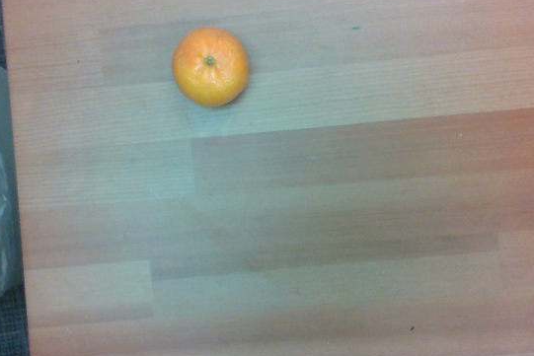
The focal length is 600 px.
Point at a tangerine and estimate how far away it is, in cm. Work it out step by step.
Pixel: (209, 67)
Opposite edges: (210, 27), (210, 106)
Size in pixels = 106 - 27 = 79 px
Actual size ≈ 5.2 cm
Distance from the camera = focal length * actual size / size in pixels = 600 * 5.2 / 79 = 39.5 cm
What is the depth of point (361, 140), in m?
0.427
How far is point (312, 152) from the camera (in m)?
0.428
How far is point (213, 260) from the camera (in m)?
0.427
